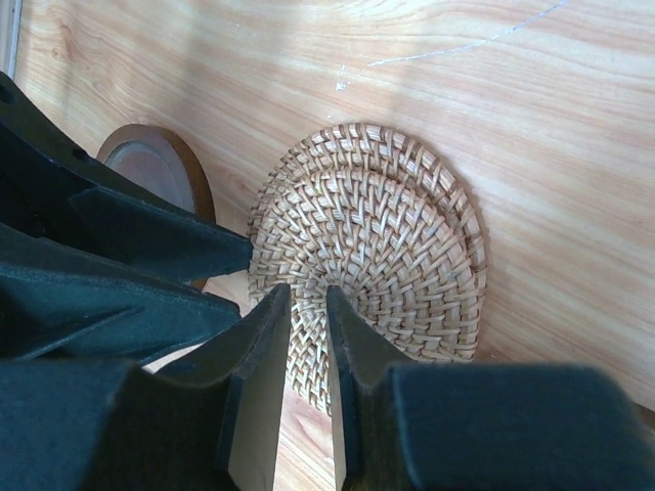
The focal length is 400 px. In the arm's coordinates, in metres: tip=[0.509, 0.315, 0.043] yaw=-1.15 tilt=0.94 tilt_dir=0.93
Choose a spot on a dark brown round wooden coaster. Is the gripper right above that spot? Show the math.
Dark brown round wooden coaster: at (148, 155)
Where the gripper would land: (319, 291)
Error right in the picture ≈ -0.114 m
Error up in the picture ≈ 0.061 m
Picture right, in the arm's axes = (cos(yaw), sin(yaw)) = (cos(-1.15), sin(-1.15)) = (0.408, -0.913)
Picture up, in the arm's axes = (-sin(yaw), cos(yaw)) = (0.913, 0.408)
Move = error right · picture right + error up · picture up = -0.114 · (0.408, -0.913) + 0.061 · (0.913, 0.408) = (0.009, 0.129) m
Target = tip + move = (0.509, 0.315) + (0.009, 0.129) = (0.518, 0.444) m
Length of the move = √(0.009² + 0.129²) = 0.129 m
Lined up (within 0.02 m)? 0.129 ≥ 0.02, so no
